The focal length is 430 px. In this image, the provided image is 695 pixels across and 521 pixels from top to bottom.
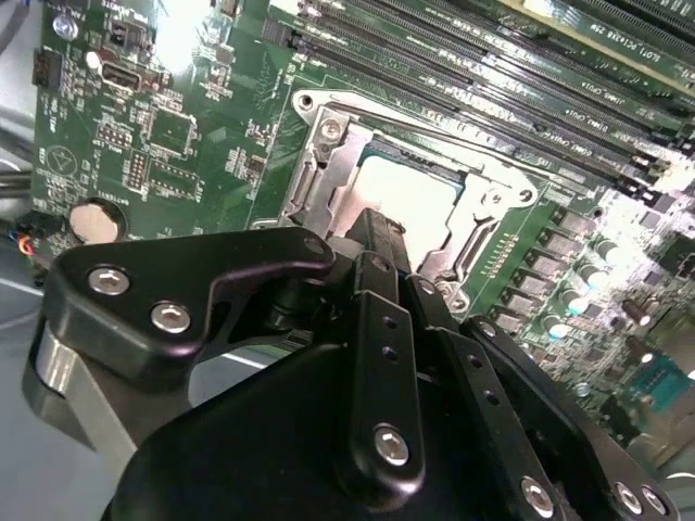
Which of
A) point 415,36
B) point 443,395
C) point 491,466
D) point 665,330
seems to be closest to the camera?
point 491,466

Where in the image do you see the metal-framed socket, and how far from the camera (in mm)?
[326,148], 166 mm

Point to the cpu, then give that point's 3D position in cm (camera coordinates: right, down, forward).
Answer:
(407, 194), at (2.4, -2.5, 16.8)

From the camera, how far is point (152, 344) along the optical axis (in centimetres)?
6.4

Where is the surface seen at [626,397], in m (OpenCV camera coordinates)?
(0.145, 0.072, 0.220)

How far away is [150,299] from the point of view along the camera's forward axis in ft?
0.233

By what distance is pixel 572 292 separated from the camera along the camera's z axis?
191mm

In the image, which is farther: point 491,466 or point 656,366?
point 656,366

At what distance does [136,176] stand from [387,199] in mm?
104

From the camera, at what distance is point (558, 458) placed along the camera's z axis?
0.305ft

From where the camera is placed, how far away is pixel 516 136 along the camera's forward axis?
0.536ft

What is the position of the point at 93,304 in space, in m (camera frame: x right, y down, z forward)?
(-0.038, 0.007, 0.065)

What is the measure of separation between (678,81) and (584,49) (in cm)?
3.8

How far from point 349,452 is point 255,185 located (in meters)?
0.135

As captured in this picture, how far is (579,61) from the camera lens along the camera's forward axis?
0.152m

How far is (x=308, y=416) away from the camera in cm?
7.0

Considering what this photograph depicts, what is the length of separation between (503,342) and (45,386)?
0.340 feet

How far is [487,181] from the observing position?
168 mm

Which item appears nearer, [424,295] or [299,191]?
[424,295]
